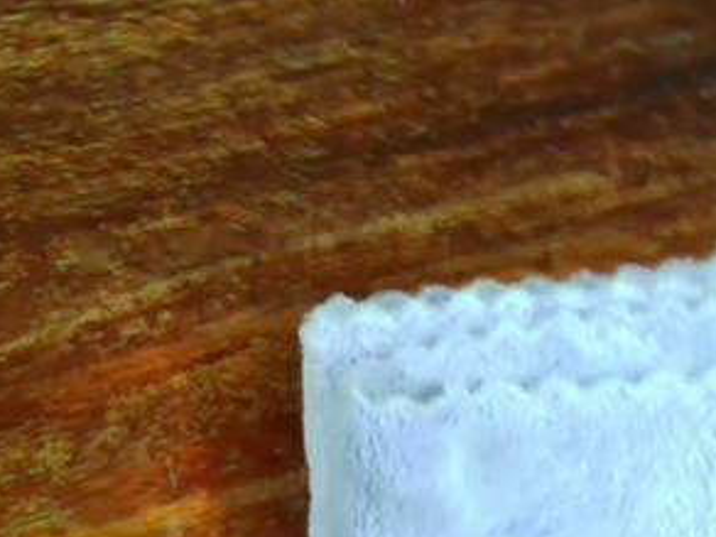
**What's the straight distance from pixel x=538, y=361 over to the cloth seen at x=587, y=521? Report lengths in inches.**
My estimate is 1.8 inches.

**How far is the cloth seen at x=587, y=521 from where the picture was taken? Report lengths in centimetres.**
I'd say 30.5 centimetres.

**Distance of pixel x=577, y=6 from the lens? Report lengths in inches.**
Maybe 13.2 inches.

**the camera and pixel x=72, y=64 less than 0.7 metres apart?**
yes

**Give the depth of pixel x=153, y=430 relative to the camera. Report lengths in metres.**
0.324 metres from the camera.

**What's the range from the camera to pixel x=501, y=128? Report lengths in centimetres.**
Estimated at 33.3 centimetres.

